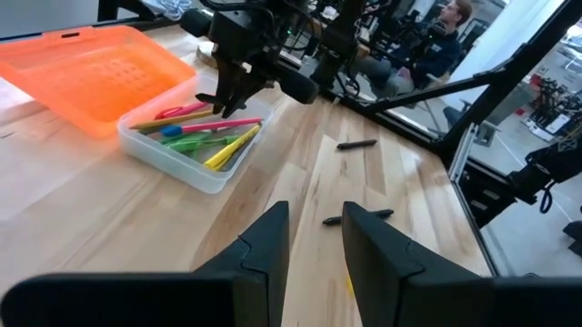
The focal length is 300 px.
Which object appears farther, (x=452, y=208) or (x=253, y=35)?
(x=452, y=208)

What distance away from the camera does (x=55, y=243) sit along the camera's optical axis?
226mm

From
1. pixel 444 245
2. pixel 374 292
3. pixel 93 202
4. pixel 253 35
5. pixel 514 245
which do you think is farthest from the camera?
pixel 514 245

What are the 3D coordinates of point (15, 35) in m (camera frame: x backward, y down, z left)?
(-0.367, -0.164, 0.348)

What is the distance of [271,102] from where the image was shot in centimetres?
58.2

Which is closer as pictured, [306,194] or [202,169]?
[202,169]

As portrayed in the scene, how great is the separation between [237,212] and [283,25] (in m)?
0.221

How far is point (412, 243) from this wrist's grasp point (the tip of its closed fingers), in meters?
0.042

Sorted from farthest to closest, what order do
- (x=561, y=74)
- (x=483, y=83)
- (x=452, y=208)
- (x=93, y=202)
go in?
1. (x=561, y=74)
2. (x=483, y=83)
3. (x=452, y=208)
4. (x=93, y=202)

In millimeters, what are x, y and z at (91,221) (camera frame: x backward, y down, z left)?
(-251, 48, 174)

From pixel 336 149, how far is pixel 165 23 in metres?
0.460

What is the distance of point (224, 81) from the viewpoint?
36.9 centimetres

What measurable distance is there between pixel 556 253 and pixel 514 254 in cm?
75.9

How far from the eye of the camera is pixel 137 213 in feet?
0.906

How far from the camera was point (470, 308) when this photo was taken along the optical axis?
41mm

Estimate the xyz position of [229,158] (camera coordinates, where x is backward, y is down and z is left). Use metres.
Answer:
(-0.381, -0.010, 0.082)

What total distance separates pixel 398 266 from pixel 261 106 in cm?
44.0

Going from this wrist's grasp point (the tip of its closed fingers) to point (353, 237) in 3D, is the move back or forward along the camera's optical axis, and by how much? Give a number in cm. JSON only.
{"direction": "back", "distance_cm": 2.0}

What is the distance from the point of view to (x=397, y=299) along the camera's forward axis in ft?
0.206

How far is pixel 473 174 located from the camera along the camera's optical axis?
2.491ft

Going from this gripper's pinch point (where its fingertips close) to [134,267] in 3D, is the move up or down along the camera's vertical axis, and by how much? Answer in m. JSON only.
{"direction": "down", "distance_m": 0.064}

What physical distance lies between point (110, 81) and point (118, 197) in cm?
19.7

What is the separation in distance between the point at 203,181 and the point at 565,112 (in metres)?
5.693

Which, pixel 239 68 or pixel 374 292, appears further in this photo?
pixel 239 68

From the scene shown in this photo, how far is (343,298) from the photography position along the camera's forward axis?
30.2 cm

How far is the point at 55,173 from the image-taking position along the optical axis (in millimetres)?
270

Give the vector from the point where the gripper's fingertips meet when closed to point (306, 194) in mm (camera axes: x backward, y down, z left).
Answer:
(-296, 21, -8)
